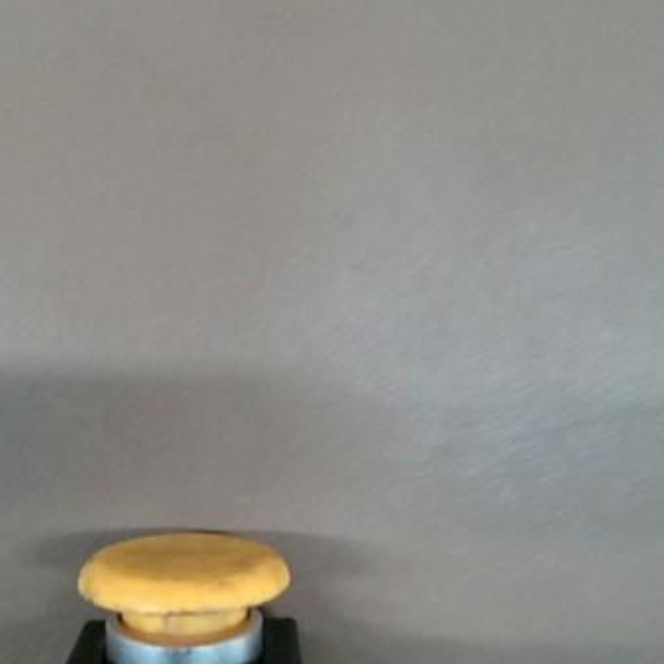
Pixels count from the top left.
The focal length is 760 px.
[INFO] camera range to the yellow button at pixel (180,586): 13.7 centimetres
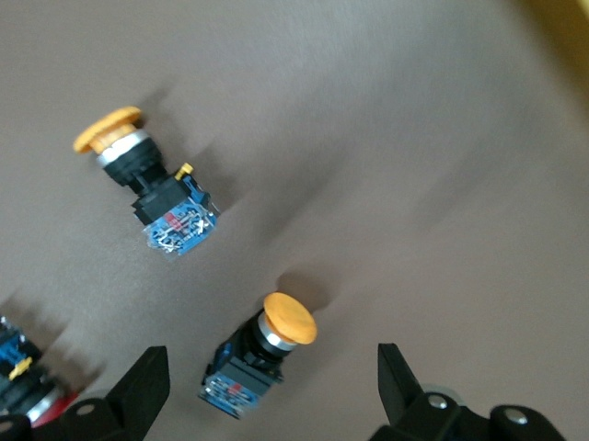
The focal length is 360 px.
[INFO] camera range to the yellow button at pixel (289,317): 20.8 centimetres
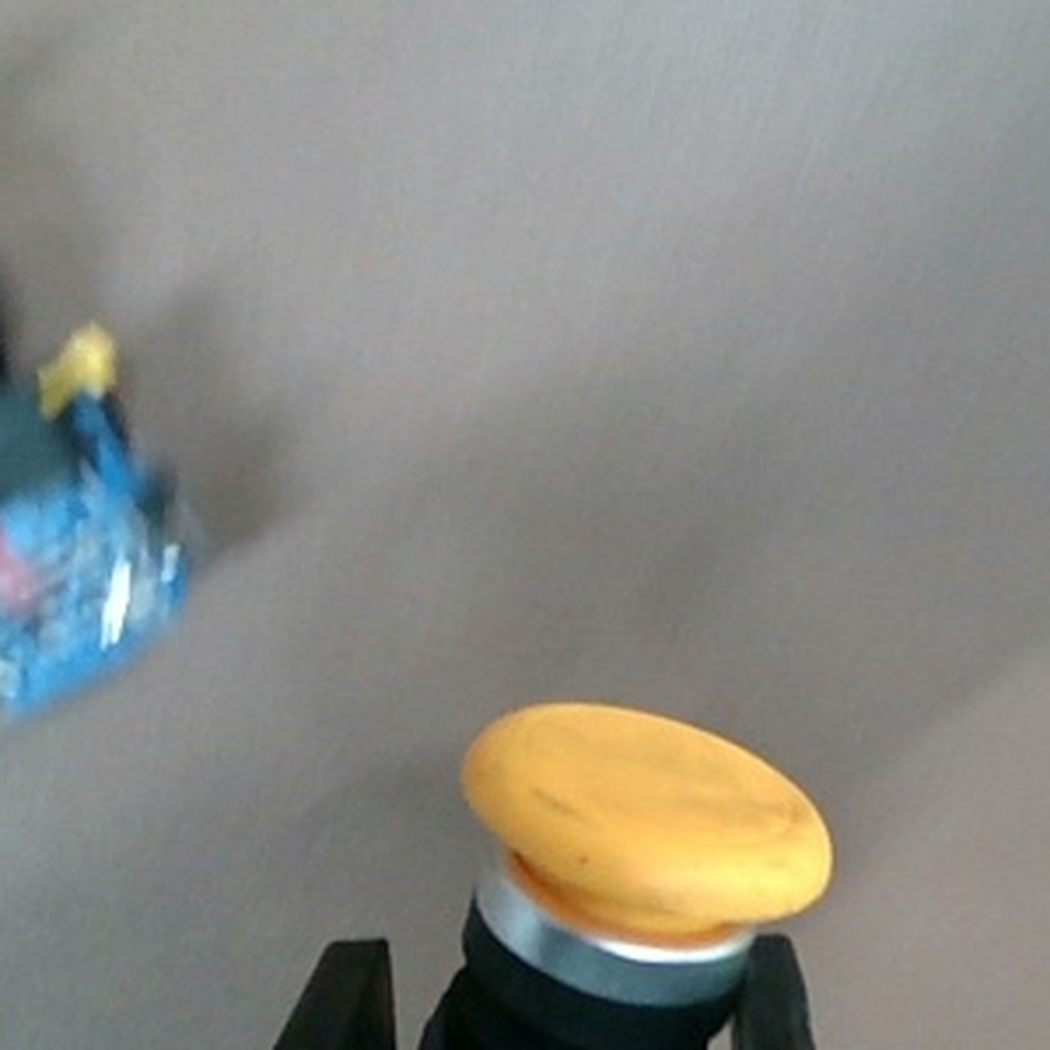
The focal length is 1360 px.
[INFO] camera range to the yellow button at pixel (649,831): 12.6 centimetres
